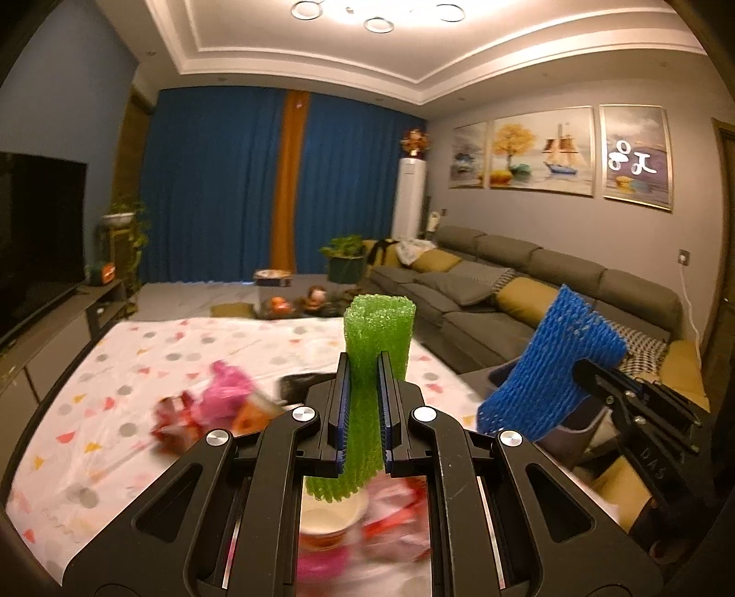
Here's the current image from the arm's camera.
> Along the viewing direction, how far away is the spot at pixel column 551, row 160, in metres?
1.8 m
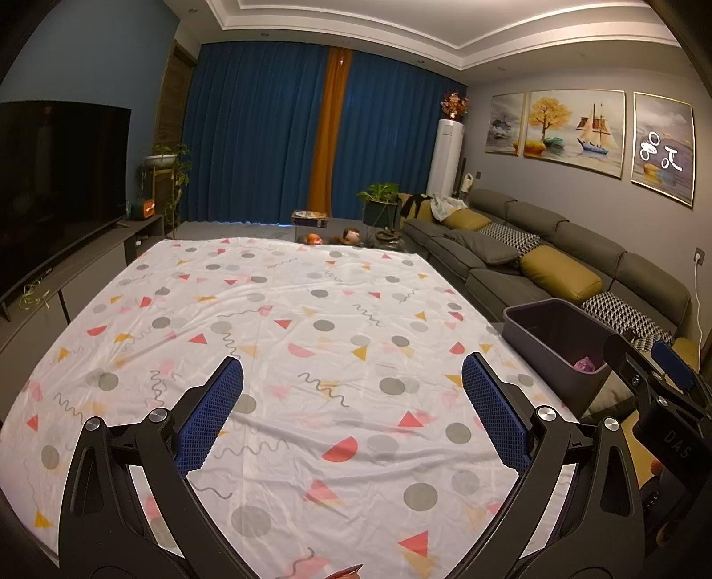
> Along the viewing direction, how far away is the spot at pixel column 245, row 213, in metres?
3.0 m
